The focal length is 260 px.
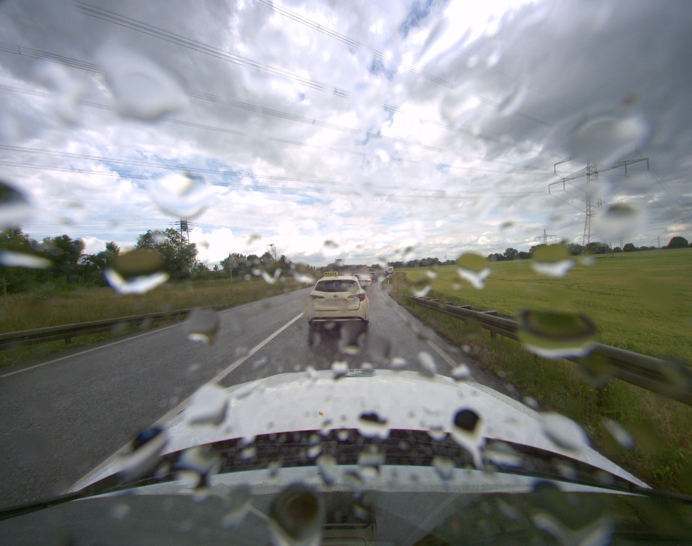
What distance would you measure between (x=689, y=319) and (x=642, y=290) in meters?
10.3

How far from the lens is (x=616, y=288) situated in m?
18.9

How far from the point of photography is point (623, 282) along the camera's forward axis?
21863 millimetres

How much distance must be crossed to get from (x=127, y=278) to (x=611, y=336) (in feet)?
201

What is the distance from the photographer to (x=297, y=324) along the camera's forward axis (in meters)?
7.75

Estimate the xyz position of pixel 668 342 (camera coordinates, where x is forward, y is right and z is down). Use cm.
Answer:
(671, 823, 182)

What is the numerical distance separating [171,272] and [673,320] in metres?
69.3

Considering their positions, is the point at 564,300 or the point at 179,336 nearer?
the point at 179,336

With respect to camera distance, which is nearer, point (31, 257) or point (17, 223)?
point (31, 257)

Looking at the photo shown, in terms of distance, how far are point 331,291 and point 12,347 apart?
20.7ft

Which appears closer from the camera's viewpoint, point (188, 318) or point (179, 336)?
point (179, 336)

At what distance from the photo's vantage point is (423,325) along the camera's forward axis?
7.30 metres

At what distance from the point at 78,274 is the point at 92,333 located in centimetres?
5111

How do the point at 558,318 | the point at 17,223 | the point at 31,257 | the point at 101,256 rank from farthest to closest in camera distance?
the point at 101,256, the point at 17,223, the point at 31,257, the point at 558,318

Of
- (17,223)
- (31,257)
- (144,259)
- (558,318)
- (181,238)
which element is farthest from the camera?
(181,238)

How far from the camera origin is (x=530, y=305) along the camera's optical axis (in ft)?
45.7

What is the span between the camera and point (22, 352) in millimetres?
5680

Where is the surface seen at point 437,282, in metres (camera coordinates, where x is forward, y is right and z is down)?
(35.06, 11.76, 1.51)

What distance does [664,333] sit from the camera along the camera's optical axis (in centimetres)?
756

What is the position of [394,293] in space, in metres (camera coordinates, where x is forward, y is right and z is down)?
(17.51, 2.95, 1.45)

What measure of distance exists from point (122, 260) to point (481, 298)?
58650mm

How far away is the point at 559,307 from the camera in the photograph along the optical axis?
12.9m

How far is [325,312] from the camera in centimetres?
661
